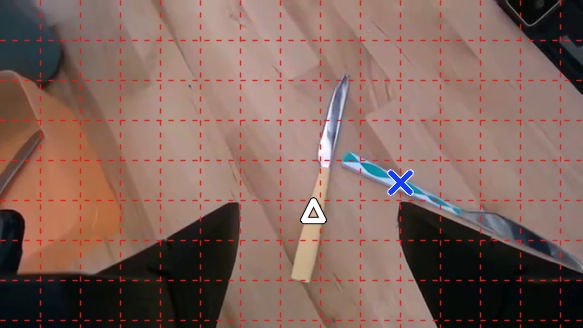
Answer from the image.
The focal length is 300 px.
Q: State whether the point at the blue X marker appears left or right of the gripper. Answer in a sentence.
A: The side of the gripper that the point at the blue X marker is on is the right.
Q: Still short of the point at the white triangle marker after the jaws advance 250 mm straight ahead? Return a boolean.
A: False
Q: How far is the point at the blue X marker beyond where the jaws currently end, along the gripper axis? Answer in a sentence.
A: Counting only the direction the gripper points, the point at the blue X marker is ahead of the jaw tips by 166 mm.
